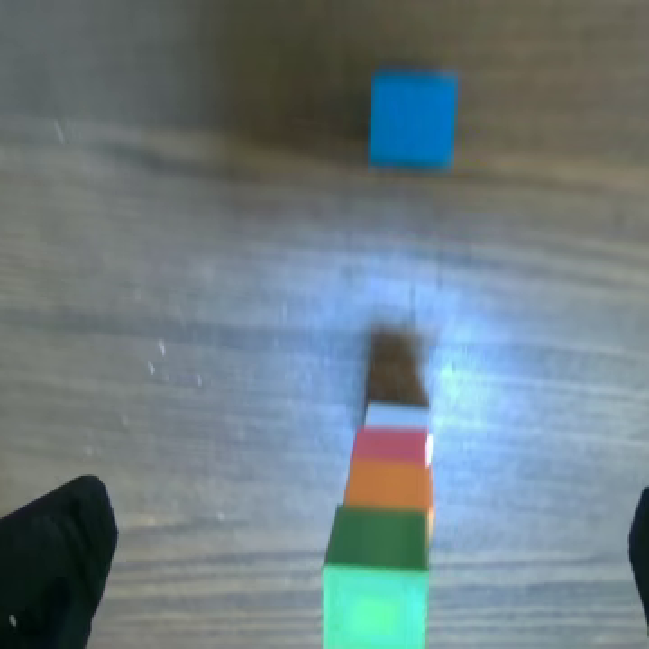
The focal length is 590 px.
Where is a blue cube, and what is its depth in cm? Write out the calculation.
Location: (413, 92)
Edge pixels: (411, 166), (416, 71)
Span in pixels = √((416 − 411)² + (166 − 71)²) = 95 px
Real span ≈ 3.0 cm
Depth = focal length × real span ÷ span in pixels = 590 × 3.0 ÷ 95 = 18.6 cm
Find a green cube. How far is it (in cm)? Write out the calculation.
Location: (374, 595)
Edge pixels: (323, 606), (426, 606)
Span in pixels = 426 − 323 = 103 px
Real span ≈ 2.6 cm
Depth = focal length × real span ÷ span in pixels = 590 × 2.6 ÷ 103 = 14.9 cm
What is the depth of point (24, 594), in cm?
7.6
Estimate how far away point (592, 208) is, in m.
0.213
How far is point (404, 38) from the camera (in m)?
0.204
